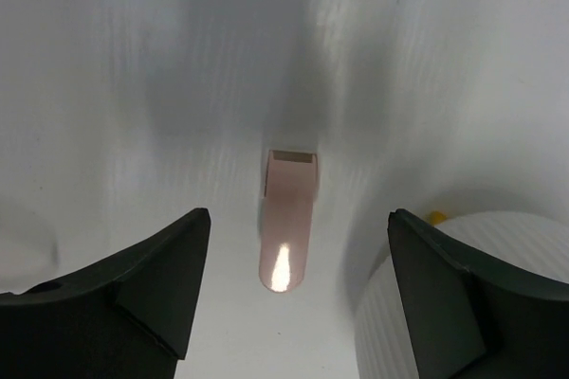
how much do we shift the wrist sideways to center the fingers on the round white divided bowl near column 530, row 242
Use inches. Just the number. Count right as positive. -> 4.0
